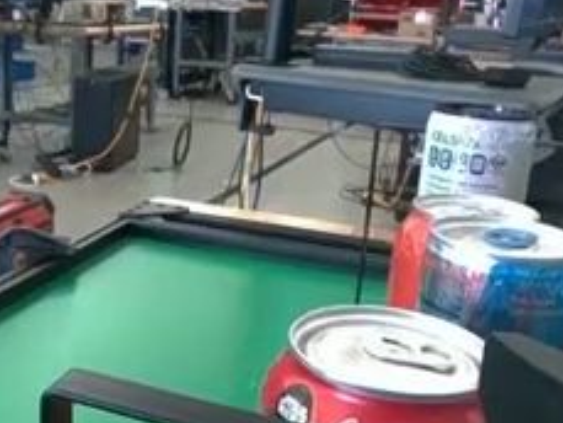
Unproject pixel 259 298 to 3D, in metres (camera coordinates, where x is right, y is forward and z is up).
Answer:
(-0.022, 0.704, -0.077)

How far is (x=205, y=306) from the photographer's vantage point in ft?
2.23

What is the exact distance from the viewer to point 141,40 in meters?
4.66

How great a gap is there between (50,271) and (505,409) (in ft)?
2.08

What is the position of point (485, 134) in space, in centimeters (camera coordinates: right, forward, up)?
(10.5, 44.6, 4.1)

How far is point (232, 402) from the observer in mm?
527

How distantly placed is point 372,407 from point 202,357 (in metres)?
0.41

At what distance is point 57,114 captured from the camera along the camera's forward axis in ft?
14.22

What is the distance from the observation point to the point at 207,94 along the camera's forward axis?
508.3 cm

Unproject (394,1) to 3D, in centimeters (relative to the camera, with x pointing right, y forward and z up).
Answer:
(55.3, 422.5, 107.3)

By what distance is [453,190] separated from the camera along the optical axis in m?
0.45

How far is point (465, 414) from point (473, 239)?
9.5 cm

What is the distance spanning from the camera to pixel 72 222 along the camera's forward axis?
3086mm

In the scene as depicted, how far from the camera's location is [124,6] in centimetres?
454.2

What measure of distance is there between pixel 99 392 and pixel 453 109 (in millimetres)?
346

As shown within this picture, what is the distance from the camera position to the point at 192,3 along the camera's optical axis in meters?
4.63

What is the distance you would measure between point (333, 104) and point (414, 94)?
0.12m

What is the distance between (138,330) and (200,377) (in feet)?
0.28
